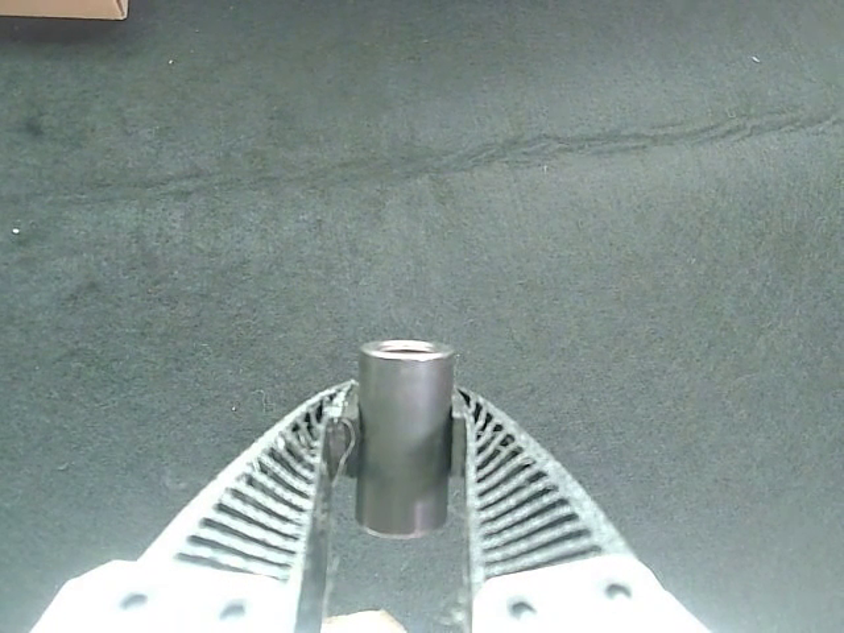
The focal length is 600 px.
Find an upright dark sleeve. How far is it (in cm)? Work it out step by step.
Position in the image: (406, 450)
Edges: (392, 535), (412, 341)
Size in the image = √((412 − 392)² + (535 − 341)²) = 195 px
Real size ≈ 4.0 cm
Distance from the camera = focal length × real size ÷ size in the image = 600 × 4.0 ÷ 195 = 12.3 cm
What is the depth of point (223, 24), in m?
0.35
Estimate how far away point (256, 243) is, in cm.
30.7
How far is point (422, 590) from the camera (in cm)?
26.3
